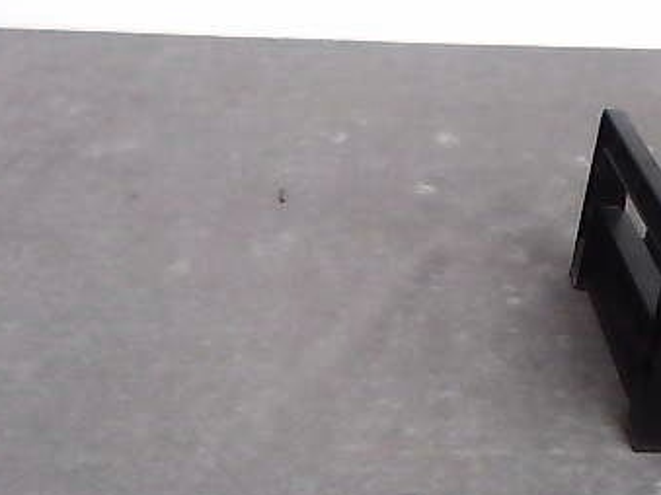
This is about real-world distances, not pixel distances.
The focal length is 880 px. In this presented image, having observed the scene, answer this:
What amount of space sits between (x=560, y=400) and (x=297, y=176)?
222 millimetres

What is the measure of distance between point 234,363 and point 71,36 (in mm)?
458

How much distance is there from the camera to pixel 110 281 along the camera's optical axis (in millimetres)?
395

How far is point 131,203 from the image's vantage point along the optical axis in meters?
0.461

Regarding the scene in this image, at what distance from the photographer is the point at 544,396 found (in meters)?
0.325

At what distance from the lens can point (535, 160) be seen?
52.0 centimetres

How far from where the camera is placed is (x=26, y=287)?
389 millimetres

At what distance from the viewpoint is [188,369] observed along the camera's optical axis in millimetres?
337

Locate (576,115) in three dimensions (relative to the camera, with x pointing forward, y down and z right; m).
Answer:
(0.584, -0.086, 0.162)

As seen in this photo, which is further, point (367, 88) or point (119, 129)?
point (367, 88)

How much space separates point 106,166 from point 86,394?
0.205 metres

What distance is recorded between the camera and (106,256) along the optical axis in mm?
414

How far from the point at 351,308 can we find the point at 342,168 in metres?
0.148

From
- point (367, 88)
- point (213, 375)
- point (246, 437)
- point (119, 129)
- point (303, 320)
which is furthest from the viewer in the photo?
point (367, 88)

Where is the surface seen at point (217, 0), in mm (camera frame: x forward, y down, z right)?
(716, -191, -87)

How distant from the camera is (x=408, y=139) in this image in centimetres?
54.4

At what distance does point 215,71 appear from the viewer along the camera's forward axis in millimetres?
653

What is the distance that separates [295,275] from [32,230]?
13.2cm

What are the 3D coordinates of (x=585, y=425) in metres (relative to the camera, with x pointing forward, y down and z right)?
(0.310, 0.064, 0.092)

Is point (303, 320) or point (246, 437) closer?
point (246, 437)

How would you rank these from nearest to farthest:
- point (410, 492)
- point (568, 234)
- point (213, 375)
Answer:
point (410, 492) < point (213, 375) < point (568, 234)

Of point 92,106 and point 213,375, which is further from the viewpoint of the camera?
point 92,106

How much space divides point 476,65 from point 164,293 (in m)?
0.375
